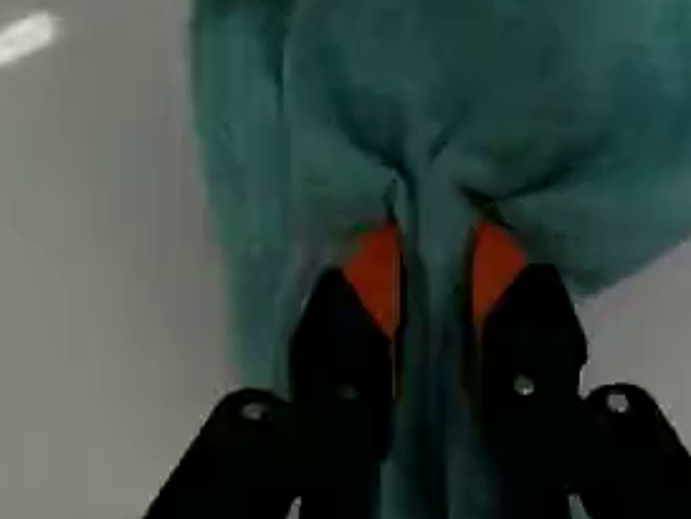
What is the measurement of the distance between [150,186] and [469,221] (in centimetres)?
12.2

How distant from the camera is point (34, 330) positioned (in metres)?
0.245

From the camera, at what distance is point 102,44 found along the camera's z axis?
21.3 centimetres

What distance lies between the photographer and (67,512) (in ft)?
0.859

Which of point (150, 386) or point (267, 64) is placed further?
point (150, 386)

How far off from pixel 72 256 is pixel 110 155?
0.129ft

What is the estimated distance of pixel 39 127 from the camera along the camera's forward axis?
0.225 meters

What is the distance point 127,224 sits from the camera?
22.9 centimetres

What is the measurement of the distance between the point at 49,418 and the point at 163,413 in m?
0.043

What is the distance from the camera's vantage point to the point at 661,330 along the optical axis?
209 millimetres

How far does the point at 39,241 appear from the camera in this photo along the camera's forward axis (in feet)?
0.773

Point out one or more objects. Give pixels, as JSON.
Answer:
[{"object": "bunched towel", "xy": [515, 46]}]

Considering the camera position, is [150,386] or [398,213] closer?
[398,213]

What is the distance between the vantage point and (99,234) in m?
0.231

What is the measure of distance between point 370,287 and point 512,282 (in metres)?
0.033

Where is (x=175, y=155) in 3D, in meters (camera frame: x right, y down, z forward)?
(-0.059, -0.037, 0.219)

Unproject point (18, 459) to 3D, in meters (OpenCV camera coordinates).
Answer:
(-0.119, 0.071, 0.259)
